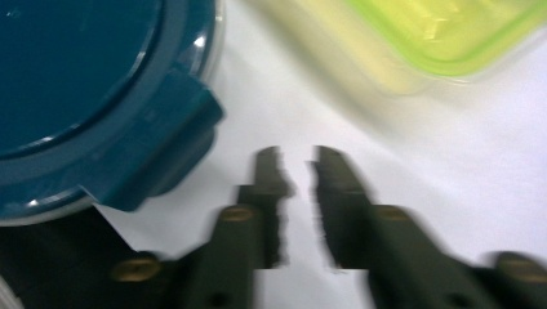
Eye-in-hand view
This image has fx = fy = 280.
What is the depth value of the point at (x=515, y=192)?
I'd estimate 5.8 in.
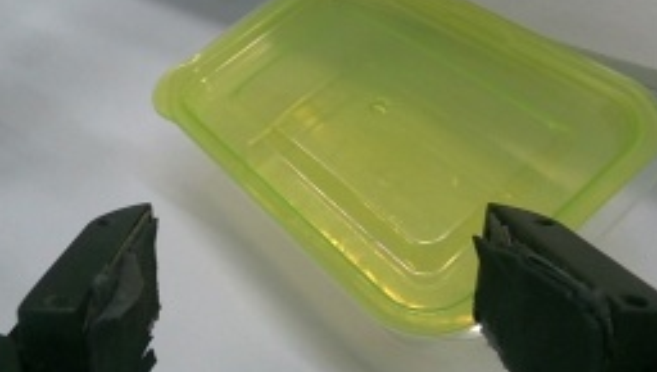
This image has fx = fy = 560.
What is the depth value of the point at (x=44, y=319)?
I'd estimate 2.5 in.
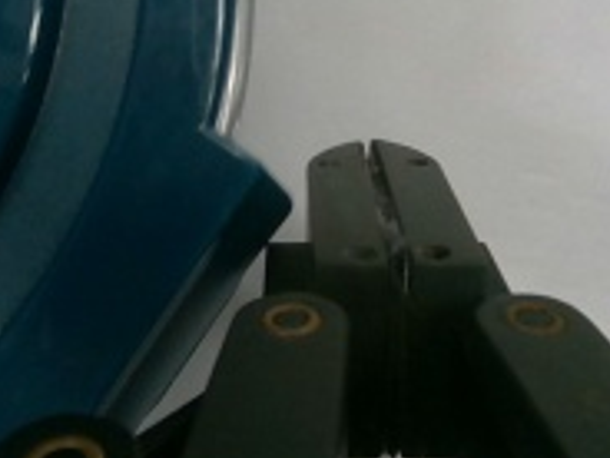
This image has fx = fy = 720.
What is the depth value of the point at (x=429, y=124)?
I'd estimate 6.0 in.
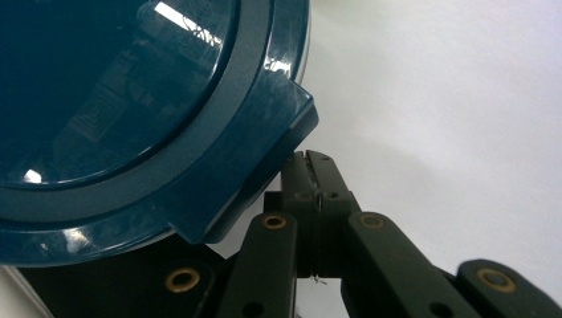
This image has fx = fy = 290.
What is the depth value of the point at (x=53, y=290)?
I'd estimate 5.8 in.
